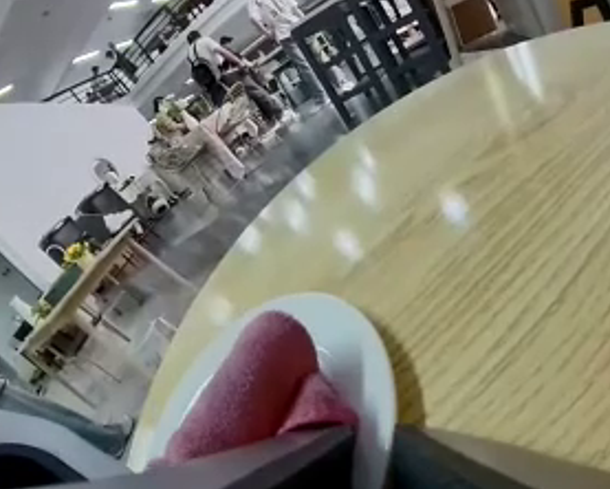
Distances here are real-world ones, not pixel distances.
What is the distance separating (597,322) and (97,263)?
6.759 ft

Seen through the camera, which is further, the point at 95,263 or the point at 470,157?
the point at 95,263

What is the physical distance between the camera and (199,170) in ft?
11.089

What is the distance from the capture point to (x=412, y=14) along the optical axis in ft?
5.593

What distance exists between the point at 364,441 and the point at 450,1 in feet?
6.624

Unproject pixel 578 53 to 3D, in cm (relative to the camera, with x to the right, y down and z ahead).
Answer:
(22.4, -17.0, 20.0)

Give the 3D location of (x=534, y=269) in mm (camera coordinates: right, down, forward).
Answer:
(91, 10, 111)

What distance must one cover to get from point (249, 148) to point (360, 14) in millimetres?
2170

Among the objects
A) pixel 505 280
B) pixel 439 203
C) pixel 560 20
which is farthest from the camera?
pixel 560 20

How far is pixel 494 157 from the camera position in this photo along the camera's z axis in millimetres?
178

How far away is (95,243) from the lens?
12.177 ft

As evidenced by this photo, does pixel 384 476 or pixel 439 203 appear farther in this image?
pixel 439 203

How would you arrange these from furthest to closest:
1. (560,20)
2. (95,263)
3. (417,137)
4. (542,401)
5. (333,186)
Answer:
(95,263) > (560,20) > (333,186) > (417,137) > (542,401)

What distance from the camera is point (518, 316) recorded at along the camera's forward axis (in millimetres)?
103

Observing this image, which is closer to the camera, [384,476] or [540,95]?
[384,476]

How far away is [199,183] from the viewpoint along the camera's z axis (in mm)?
3486

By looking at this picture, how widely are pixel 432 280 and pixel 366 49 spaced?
7.866ft

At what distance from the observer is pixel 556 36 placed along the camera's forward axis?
24.9 centimetres

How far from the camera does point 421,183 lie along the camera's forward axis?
208 mm

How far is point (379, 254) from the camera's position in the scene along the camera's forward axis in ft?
0.602

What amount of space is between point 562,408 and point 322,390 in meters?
0.085

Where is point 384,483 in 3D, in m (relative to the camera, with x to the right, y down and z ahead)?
(0.023, 0.077, 0.089)

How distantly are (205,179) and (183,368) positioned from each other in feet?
11.294
